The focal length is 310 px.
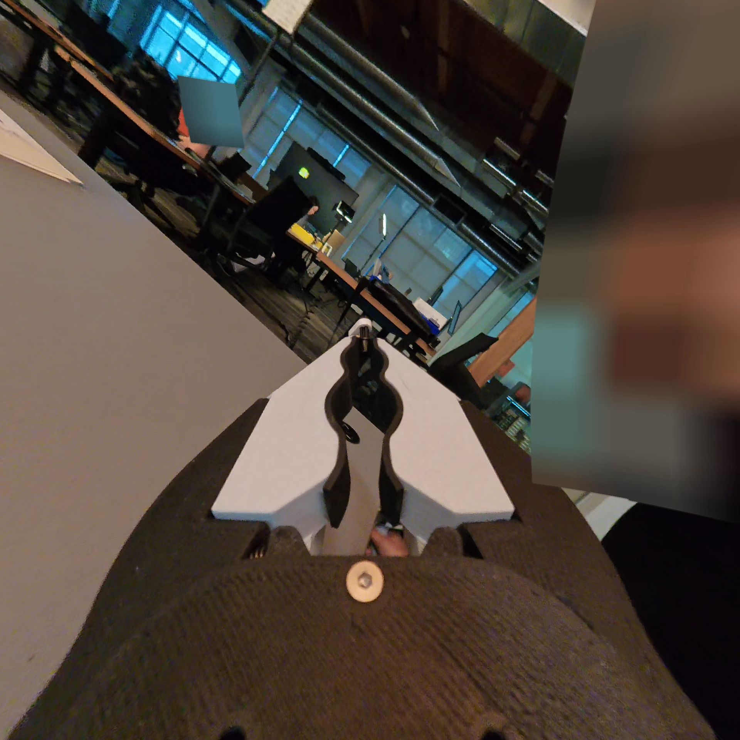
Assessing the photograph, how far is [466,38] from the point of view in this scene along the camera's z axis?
3029 millimetres

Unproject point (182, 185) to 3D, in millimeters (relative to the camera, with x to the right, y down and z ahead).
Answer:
(-1328, -1309, 2200)

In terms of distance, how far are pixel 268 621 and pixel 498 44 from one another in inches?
169.33

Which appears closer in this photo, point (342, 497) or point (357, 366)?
point (342, 497)

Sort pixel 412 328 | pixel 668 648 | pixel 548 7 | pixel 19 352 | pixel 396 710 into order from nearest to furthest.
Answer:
pixel 396 710, pixel 19 352, pixel 668 648, pixel 412 328, pixel 548 7

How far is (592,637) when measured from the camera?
0.045 metres

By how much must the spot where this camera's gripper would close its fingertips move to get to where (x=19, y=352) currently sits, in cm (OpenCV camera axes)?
(-17.6, 0.5, 0.3)

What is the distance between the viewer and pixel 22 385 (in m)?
0.144

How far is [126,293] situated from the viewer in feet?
0.857

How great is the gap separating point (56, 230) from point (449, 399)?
1.178 ft

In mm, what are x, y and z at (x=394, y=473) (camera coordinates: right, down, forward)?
(6, 24, 72)

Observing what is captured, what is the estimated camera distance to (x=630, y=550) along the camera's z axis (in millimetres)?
238

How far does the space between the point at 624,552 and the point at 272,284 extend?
12.740ft

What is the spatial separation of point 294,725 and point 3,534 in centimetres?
12.9

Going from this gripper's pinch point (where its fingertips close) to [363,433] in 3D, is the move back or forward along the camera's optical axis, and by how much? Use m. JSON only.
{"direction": "forward", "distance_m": 0.215}

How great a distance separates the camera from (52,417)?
141 mm

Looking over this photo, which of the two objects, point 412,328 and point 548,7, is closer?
point 412,328

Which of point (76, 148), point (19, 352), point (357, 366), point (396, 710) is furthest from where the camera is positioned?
point (76, 148)

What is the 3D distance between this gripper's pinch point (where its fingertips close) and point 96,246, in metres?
0.306

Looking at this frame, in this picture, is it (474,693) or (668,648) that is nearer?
(474,693)

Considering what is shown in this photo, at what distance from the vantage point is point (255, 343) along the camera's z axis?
0.358 meters

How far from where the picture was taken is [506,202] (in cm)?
445.0

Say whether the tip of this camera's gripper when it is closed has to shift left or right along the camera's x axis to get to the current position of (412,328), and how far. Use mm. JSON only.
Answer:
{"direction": "right", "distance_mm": 201}

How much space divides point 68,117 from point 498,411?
6.474 m

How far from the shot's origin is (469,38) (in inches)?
118.47

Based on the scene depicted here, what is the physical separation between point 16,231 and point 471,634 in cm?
35.9

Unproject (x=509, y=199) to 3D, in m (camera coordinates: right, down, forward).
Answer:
(1.967, -2.403, 4.384)
